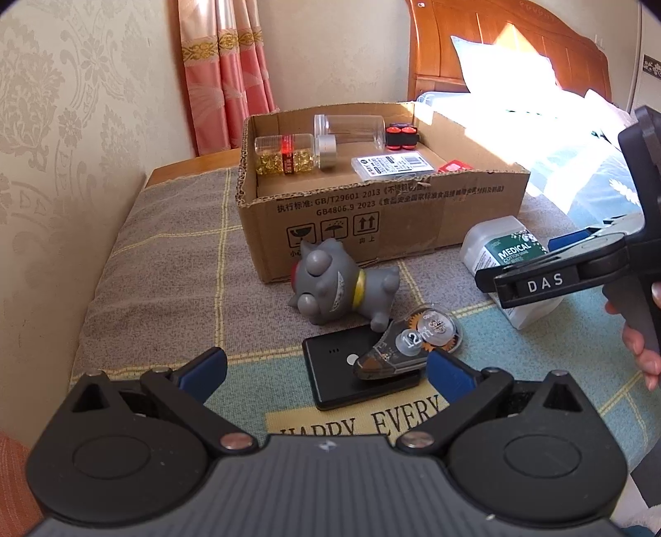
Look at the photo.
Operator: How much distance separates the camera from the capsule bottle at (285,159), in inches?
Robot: Looks like 12.9 in.
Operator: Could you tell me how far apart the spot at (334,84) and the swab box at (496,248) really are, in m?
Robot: 1.382 m
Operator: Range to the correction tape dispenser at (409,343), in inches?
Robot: Its depth is about 7.2 in.
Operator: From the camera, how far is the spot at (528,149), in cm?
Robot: About 73.2 cm.
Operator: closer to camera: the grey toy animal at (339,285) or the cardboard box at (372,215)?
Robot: The grey toy animal is nearer.
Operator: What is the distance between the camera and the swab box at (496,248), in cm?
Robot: I'd estimate 21.2 cm.
